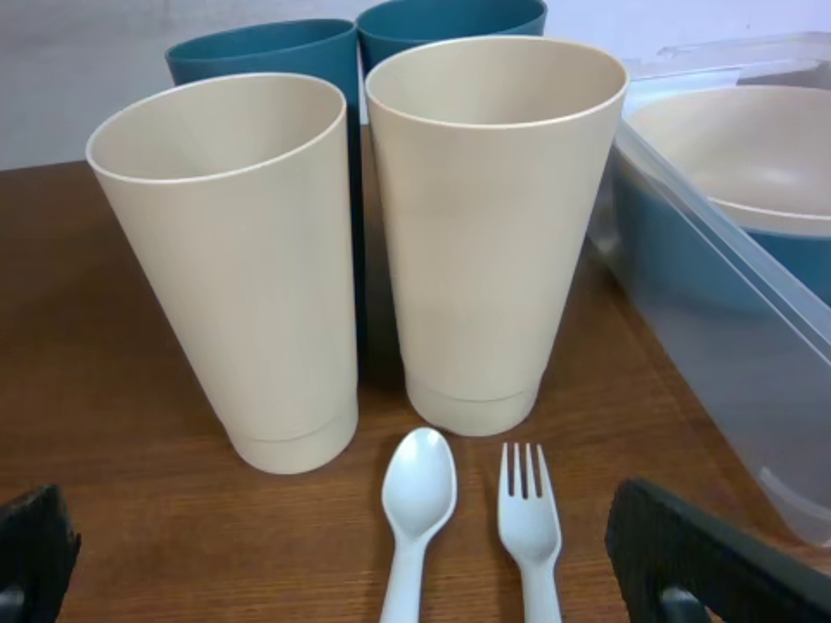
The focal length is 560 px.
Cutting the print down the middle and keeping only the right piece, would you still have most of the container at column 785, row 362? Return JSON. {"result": "yes"}
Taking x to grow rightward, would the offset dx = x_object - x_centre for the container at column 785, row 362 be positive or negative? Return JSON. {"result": "positive"}
